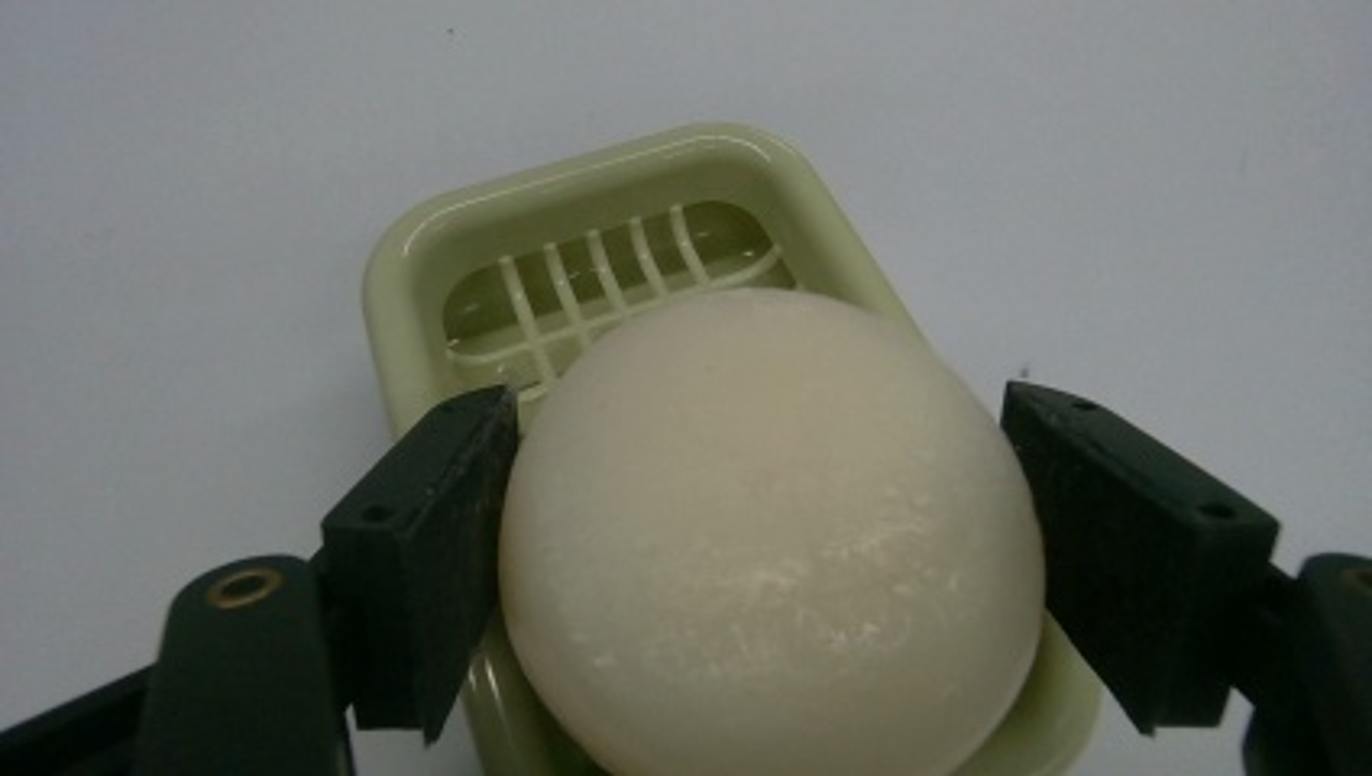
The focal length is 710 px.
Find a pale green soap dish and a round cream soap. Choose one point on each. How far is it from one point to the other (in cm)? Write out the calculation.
Pale green soap dish: pixel (532, 257), depth: about 13.6 cm
Round cream soap: pixel (774, 554), depth: about 7.0 cm
Difference across the image: about 5.7 cm
Depth difference = 13.6 - 7.0 = 6.6 cm
Distance = sqrt(difference across the image^2 + depth difference^2) = sqrt(5.7^2 + 6.6^2) = 8.7 cm
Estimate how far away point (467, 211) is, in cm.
12.6
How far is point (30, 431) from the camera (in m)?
0.138
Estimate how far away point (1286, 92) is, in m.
0.194
